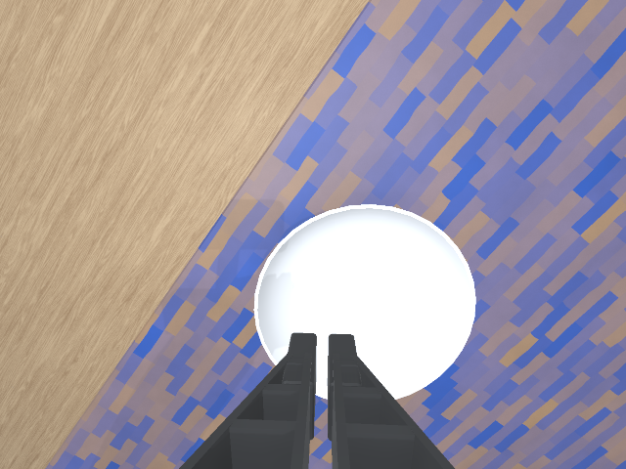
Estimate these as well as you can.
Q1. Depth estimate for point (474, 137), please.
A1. 0.274 m

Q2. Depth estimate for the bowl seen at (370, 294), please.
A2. 0.311 m

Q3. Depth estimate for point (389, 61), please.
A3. 0.261 m

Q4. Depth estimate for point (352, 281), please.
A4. 0.308 m

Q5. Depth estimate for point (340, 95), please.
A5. 0.268 m

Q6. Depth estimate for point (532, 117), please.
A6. 0.269 m

